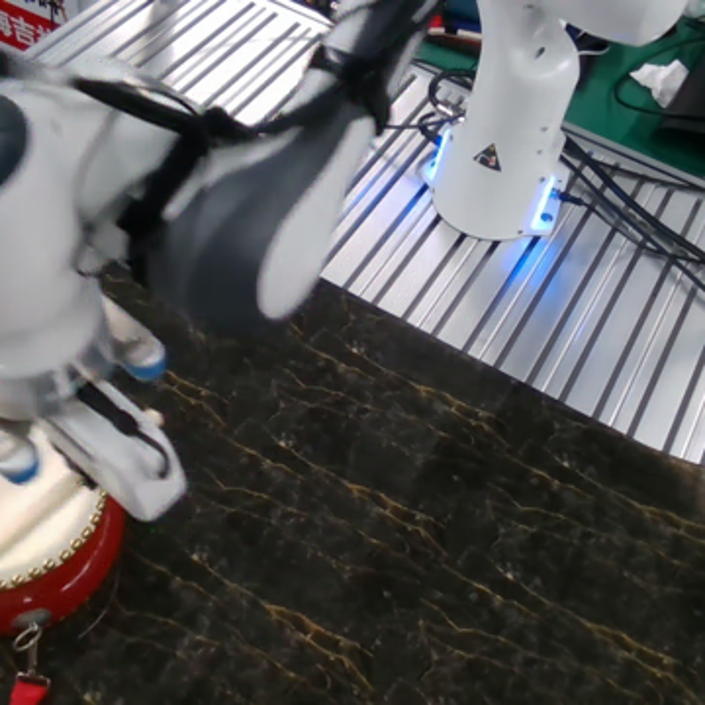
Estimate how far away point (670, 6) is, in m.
0.840
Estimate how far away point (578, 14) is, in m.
0.872
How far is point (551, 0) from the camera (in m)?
0.881
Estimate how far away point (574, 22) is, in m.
0.890
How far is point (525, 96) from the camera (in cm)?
97.0
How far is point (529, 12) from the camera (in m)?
0.932
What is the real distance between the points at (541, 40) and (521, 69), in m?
0.040
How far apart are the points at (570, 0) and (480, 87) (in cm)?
16.3
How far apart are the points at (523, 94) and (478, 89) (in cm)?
6.4
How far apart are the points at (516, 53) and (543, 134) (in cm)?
10.9
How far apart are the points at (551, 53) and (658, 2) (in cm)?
14.4
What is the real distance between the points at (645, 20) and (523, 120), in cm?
18.3
